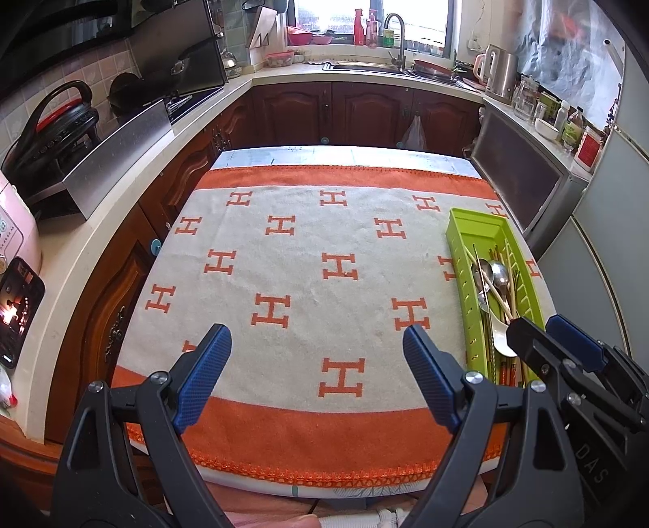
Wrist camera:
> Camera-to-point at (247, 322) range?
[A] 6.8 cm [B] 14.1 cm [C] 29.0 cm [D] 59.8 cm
[C]
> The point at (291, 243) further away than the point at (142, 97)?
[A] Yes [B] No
[B]
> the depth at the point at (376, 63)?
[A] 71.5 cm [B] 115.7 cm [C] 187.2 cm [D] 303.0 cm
[B]
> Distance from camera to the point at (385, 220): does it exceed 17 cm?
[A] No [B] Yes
[B]
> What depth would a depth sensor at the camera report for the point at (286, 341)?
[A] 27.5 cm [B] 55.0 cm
[A]
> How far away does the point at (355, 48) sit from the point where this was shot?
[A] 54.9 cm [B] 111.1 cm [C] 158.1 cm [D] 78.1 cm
[B]
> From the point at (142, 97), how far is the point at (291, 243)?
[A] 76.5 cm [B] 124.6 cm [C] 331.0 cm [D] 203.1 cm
[A]
